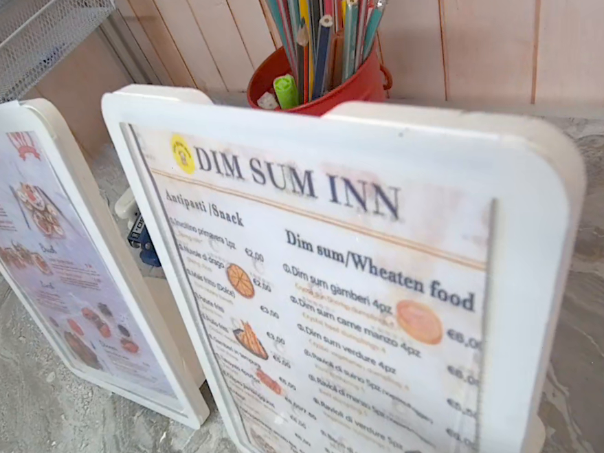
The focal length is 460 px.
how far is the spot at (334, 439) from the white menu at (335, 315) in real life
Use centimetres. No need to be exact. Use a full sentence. Going straight from the white menu at (335, 315) to the spot at (334, 439) covers 7 cm.
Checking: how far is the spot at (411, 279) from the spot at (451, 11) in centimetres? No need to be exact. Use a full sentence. The estimated distance from the spot at (451, 11) to the spot at (411, 279) is 38 cm.
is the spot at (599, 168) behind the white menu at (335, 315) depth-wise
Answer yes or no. yes
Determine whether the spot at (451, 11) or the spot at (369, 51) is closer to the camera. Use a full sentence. Between the spot at (451, 11) and the spot at (369, 51), the lens is nearest to the spot at (369, 51).
